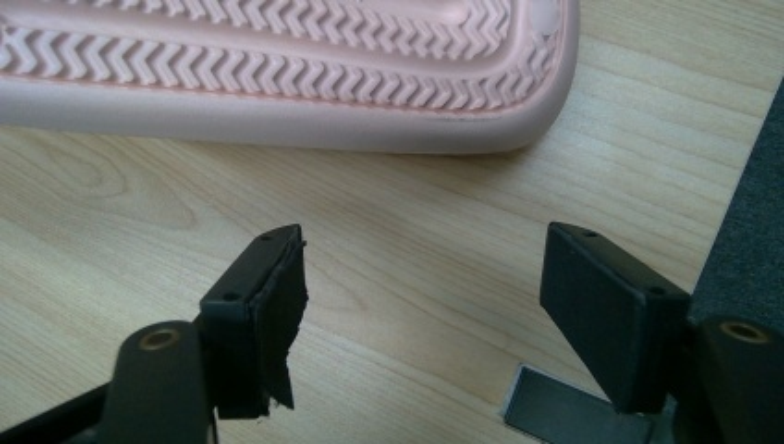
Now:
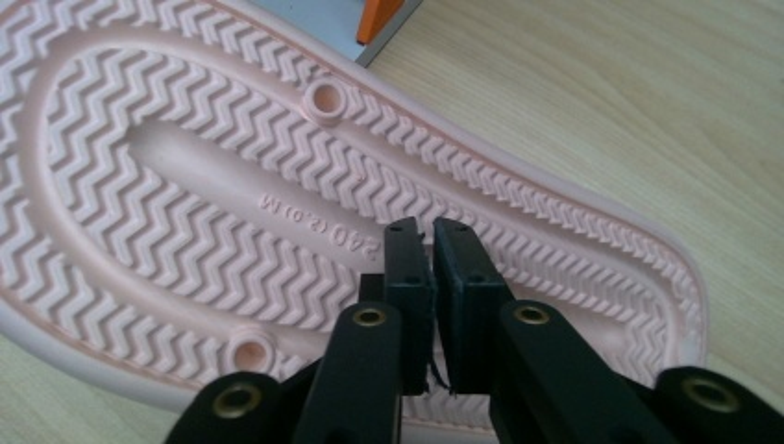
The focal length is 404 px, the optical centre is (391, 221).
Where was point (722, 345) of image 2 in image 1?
[625, 31]
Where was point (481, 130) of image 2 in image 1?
out of view
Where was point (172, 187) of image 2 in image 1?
out of view
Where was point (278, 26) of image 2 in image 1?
out of view
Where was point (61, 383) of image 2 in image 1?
out of view
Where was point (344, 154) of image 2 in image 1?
out of view
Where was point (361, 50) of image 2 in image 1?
out of view
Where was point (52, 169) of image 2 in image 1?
out of view
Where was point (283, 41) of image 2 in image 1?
out of view
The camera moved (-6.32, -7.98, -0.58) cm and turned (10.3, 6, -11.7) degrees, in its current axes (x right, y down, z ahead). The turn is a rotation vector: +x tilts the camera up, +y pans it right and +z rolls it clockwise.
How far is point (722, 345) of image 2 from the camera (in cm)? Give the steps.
In image 1: (625, 31)
Lens distortion: small
Corrected for the turn = (625, 31) rotated by (-10.3, -6, 11.7) degrees = (584, 161)
Shift in y = 161 - 345 = -184 px
Pixels from centre = 161 - 221 = -60 px
Depth = (focal length × move down - pixels from centre × move ahead) / shift = (404 × (-7.98) - (-60) × (-0.58)) / (-184) = (-3223.92 - 34.8) / (-184) = -3258.72 / (-184) = 17.7 cm
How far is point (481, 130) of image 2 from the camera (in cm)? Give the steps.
In image 1: out of view, so can't triangulate
Depth by eye ≈ 20.8 cm
